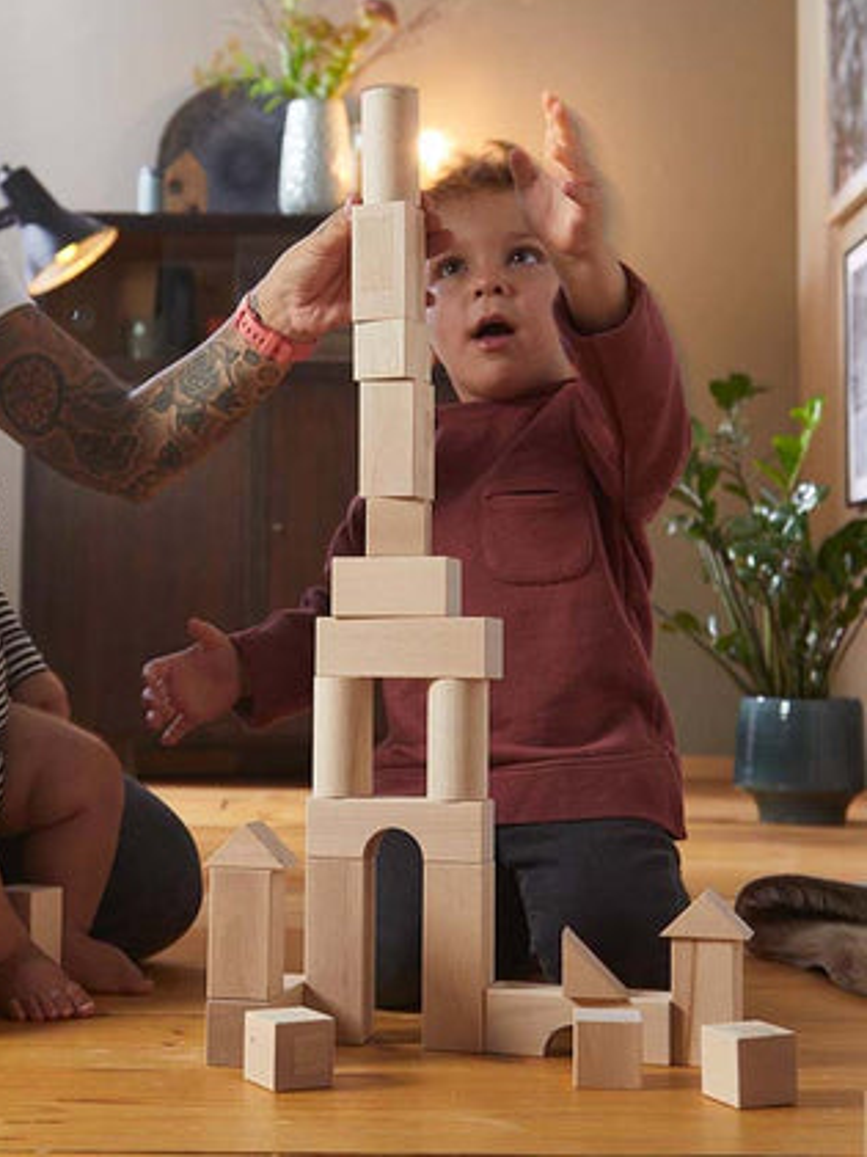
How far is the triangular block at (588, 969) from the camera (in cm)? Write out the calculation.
Edges: (562, 933), (628, 1003)
Physical span: about 5.9 cm
Span in the image = sqrt((628 - 562)^2 + (1003 - 933)^2) = 96 px
Focal length: about 1920 px
Depth = focal length * physical span / span in the image = 1920 * 5.9 / 96 = 118.0 cm
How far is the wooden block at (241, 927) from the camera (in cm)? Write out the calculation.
Edges: (248, 869), (247, 1003)
Physical span: about 8.2 cm
Span in the image = sqrt((248 - 247)^2 + (1003 - 869)^2) = 134 px
Depth = focal length * physical span / span in the image = 1920 * 8.2 / 134 = 117.5 cm
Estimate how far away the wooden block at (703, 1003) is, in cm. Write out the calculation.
Edges: (696, 940), (694, 1066)
Physical span: about 7.7 cm
Span in the image = sqrt((696 - 694)^2 + (1066 - 940)^2) = 126 px
Depth = focal length * physical span / span in the image = 1920 * 7.7 / 126 = 117.3 cm
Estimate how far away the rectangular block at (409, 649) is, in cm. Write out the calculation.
Edges: (316, 649), (502, 649)
Physical span: about 11.5 cm
Span in the image = 502 - 316 = 186 px
Depth = focal length * physical span / span in the image = 1920 * 11.5 / 186 = 118.7 cm
